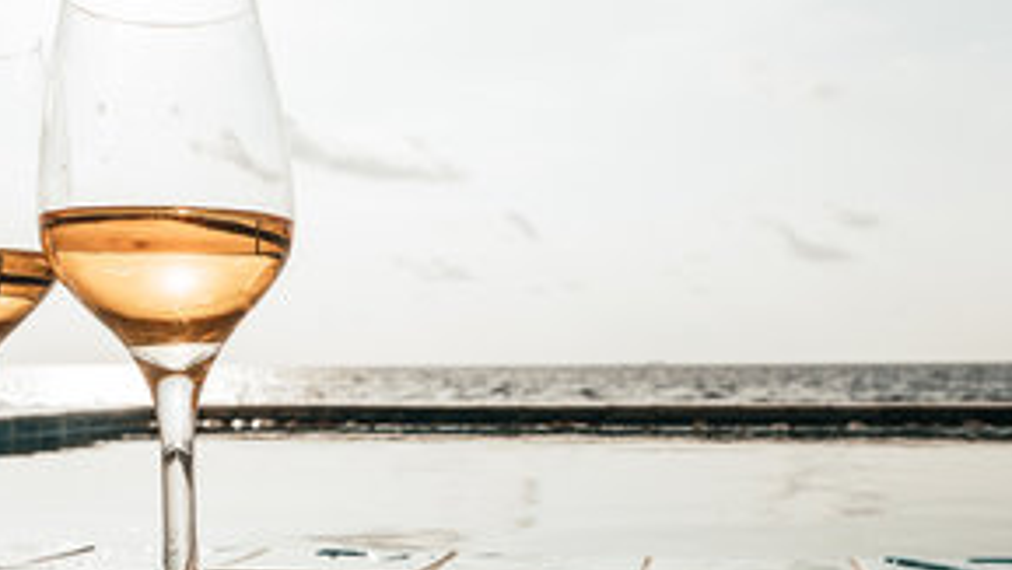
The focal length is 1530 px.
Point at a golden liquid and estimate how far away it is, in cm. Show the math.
Location: (166, 267)
Edge pixels: (50, 260), (278, 271)
Apparent size = sqrt((278 - 50)^2 + (271 - 260)^2) = 228 px
True size: about 6.6 cm
Depth = focal length * true size / apparent size = 1530 * 6.6 / 228 = 44.3 cm
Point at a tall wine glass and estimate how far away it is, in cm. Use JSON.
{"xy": [169, 274], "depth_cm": 44.2}
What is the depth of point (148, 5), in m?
0.451
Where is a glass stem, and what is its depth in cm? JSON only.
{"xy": [180, 505], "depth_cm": 42.6}
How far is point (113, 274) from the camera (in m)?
0.441
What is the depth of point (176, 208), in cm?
43.6
